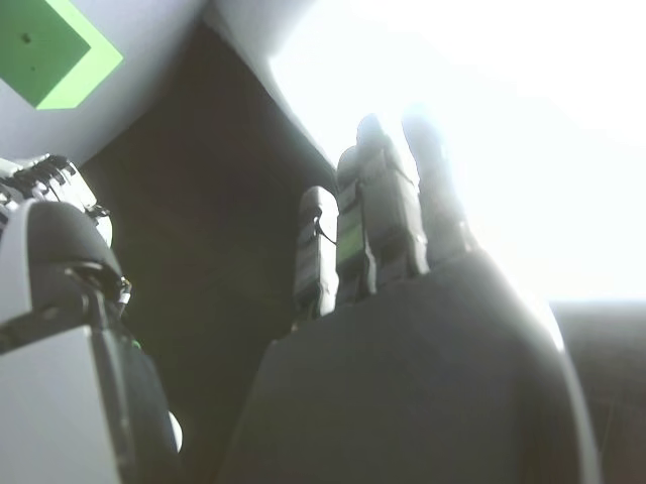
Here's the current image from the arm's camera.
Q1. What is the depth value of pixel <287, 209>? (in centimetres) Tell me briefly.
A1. Looks like 84.9 centimeters.

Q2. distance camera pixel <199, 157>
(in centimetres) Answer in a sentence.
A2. That's 82.7 centimeters.

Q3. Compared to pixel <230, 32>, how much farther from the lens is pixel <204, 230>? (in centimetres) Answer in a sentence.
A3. It's 32.8 centimeters farther away.

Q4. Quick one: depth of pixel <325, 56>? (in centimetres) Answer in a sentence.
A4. It's about 49.7 centimeters away.

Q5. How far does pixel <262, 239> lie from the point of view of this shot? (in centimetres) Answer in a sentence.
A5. It's 85.9 centimeters away.

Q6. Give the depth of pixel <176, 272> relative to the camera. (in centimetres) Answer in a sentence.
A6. It's roughly 86.2 centimeters from the lens.

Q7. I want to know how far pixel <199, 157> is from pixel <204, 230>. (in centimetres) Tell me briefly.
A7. Roughly 18.1 centimeters in a straight line.

